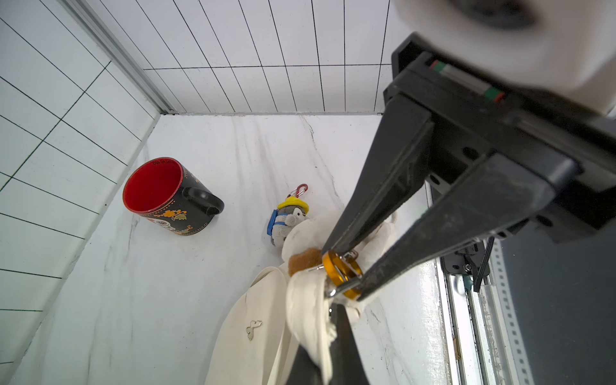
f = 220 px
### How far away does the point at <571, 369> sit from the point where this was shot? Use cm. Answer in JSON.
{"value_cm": 29}

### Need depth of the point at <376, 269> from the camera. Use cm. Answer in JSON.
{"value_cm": 9}

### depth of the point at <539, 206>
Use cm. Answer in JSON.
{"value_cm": 6}

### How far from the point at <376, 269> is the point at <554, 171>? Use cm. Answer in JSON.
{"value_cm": 7}

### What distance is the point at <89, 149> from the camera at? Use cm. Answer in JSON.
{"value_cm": 47}

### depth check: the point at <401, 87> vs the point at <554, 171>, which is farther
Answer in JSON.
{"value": "point at <401, 87>"}

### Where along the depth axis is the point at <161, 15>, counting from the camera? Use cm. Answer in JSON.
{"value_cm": 43}

